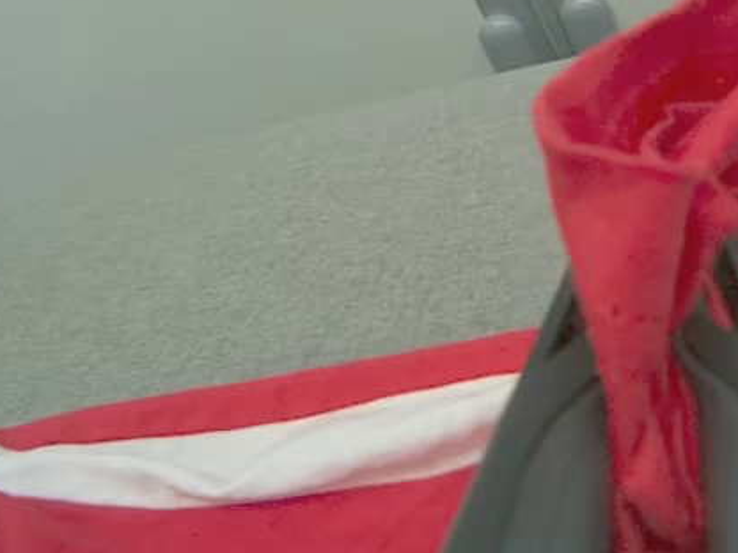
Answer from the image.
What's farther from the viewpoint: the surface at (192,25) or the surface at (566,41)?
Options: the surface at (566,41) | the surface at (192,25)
the surface at (192,25)
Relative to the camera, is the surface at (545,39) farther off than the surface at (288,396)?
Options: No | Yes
Yes
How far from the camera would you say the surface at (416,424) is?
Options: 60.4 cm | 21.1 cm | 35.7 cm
21.1 cm
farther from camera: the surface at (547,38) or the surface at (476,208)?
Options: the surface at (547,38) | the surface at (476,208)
the surface at (547,38)
